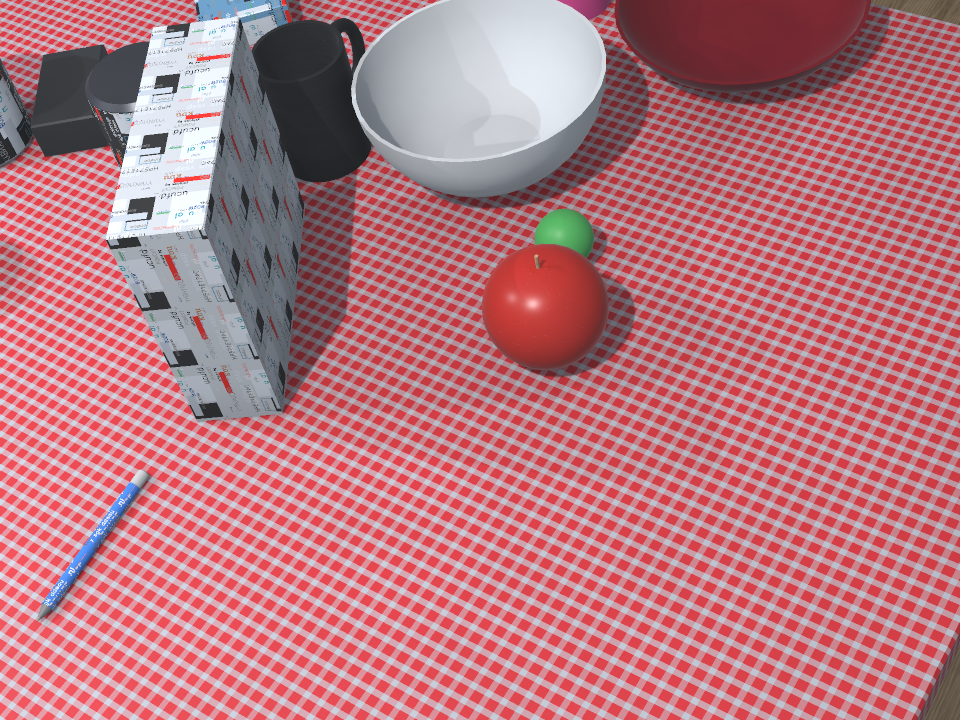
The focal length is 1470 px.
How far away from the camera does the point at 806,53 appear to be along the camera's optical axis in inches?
42.74

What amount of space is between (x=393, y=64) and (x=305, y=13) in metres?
0.178

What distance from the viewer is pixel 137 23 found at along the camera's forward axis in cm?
124.5

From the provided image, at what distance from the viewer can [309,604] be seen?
0.859 meters

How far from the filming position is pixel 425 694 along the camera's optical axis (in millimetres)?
812

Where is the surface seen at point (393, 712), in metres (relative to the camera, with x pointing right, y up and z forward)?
(-0.047, -0.194, 0.808)

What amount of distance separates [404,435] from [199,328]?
0.144 metres

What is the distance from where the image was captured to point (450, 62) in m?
1.099

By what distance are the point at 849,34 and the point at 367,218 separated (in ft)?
1.217

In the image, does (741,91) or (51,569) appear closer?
(51,569)

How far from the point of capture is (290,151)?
1070mm

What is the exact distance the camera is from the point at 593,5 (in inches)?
45.13

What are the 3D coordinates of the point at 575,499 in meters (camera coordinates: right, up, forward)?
(0.057, -0.083, 0.877)

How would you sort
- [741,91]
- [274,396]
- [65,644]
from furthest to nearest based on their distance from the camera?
1. [741,91]
2. [274,396]
3. [65,644]

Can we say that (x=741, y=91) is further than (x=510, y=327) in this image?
Yes

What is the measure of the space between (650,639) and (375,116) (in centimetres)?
44.3

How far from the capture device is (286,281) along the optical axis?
0.994 m
